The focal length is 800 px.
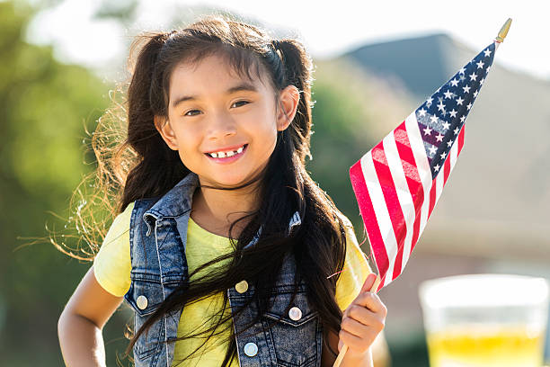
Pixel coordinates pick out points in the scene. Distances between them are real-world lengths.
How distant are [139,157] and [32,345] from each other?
433 inches

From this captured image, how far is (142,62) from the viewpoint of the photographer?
8.34ft

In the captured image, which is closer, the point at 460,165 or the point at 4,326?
the point at 4,326

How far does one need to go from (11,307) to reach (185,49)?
11224 millimetres

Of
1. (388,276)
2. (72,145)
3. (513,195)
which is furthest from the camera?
(513,195)

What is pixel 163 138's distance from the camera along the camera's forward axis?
2.62 m

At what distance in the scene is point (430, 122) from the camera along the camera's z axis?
7.57ft

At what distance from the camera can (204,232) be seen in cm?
238

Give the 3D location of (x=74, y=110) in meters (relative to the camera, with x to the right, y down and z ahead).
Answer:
(-3.21, -1.17, 12.83)

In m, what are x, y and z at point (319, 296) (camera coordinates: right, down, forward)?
(0.12, 0.31, 2.23)

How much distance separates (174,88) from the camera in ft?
7.68

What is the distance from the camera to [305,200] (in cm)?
241

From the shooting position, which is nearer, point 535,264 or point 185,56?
point 185,56

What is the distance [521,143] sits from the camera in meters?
16.5

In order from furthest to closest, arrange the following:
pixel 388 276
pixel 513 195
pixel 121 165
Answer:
1. pixel 513 195
2. pixel 121 165
3. pixel 388 276

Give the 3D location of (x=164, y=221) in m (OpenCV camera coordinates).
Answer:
(-0.33, 0.11, 2.37)

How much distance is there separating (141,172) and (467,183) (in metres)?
13.6

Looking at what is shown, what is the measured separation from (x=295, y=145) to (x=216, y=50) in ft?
1.47

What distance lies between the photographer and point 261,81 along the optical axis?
2328 millimetres

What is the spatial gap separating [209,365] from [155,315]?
0.67 feet

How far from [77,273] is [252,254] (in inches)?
389

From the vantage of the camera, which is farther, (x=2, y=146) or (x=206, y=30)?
(x=2, y=146)

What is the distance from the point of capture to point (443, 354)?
3162 millimetres
